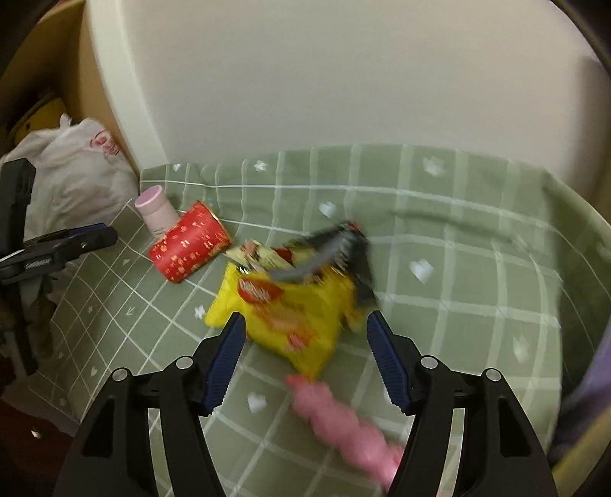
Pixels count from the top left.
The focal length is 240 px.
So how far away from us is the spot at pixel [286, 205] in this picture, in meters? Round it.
About 0.25m.

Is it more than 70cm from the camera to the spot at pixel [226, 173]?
no

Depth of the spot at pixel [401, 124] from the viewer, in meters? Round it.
0.17m from the camera.

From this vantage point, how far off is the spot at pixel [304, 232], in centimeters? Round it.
24cm from the camera.

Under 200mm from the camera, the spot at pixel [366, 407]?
yes

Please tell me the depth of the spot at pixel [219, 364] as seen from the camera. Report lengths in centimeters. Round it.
8cm from the camera.

